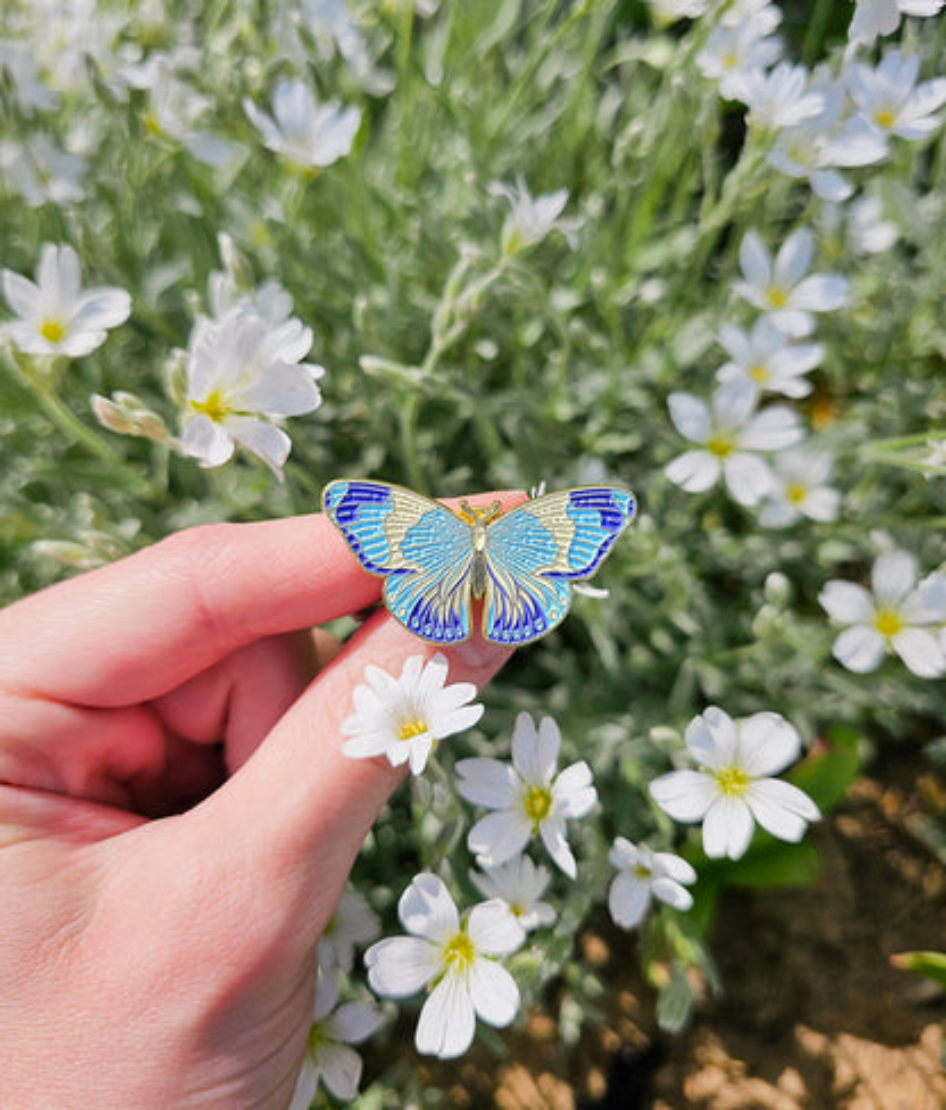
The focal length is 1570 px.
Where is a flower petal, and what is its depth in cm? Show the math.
Location: (446, 1020)
Edge pixels: (440, 1056), (455, 974)
Apparent size = √((455 − 440)² + (1056 − 974)²) = 83 px
Actual size ≈ 1.1 cm
Distance = focal length × actual size / apparent size = 1570 × 1.1 / 83 = 20.8 cm
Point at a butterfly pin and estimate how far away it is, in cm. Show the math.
Location: (478, 556)
Edge pixels: (353, 551), (603, 558)
Apparent size = √((603 − 353)² + (558 − 551)²) = 250 px
Actual size ≈ 3.2 cm
Distance = focal length × actual size / apparent size = 1570 × 3.2 / 250 = 20.1 cm
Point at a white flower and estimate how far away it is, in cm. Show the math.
Location: (449, 965)
Edge pixels: (428, 874), (467, 1047)
Apparent size = √((467 − 428)² + (1047 − 874)²) = 177 px
Actual size ≈ 2.4 cm
Distance = focal length × actual size / apparent size = 1570 × 2.4 / 177 = 21.3 cm
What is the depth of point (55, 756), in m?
0.223
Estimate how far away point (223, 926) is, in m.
0.199
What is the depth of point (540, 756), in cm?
21.5
